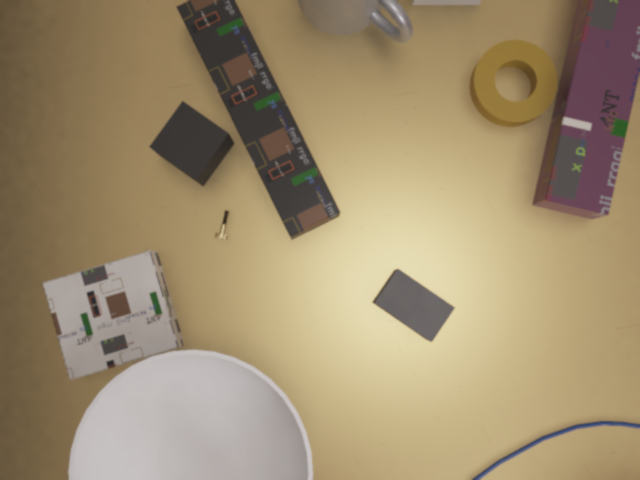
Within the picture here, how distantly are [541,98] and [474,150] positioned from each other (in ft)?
0.207

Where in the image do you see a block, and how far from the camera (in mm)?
(413,305), 608 mm

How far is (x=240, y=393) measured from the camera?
2.047 ft

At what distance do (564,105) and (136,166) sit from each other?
0.328m

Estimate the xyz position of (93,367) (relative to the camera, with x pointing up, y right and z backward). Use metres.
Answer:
(-0.093, -0.165, -0.610)

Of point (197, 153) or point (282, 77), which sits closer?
point (197, 153)

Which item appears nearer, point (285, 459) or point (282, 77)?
point (285, 459)

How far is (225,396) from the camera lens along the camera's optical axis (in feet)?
2.066

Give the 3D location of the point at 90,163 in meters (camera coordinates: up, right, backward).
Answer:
(0.059, -0.178, -0.649)

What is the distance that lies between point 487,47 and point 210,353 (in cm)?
31.8

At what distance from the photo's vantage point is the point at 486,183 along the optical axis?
64.9cm

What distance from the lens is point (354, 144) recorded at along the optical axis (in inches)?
25.60

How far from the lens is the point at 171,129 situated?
609mm

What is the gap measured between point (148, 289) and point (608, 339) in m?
0.351

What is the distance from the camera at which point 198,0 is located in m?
0.617

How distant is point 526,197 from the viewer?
0.648 meters

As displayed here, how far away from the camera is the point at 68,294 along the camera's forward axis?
2.012ft
